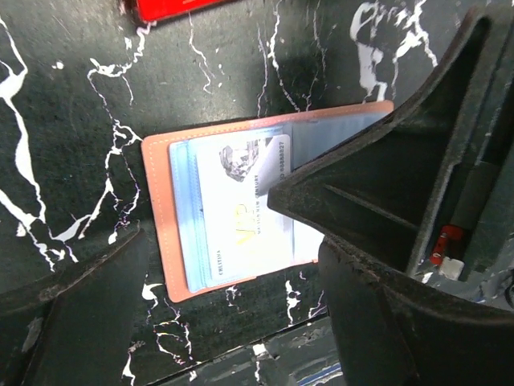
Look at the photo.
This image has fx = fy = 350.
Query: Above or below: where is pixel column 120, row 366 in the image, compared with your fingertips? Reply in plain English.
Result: Pixel column 120, row 366 appears below the fingertips in the image.
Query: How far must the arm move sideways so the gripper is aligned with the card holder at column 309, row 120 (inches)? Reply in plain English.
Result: The side-to-side move that centers the gripper on the card holder at column 309, row 120 is 1.8 in right.
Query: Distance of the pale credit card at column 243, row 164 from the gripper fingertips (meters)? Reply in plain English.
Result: From the fingertips, the distance to the pale credit card at column 243, row 164 comes to 0.056 m.
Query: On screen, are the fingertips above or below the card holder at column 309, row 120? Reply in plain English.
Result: In the picture, the fingertips are below the card holder at column 309, row 120.
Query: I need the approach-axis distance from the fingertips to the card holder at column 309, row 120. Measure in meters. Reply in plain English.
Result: The remaining forward travel before the fingers are even with the card holder at column 309, row 120 is 0.085 m.
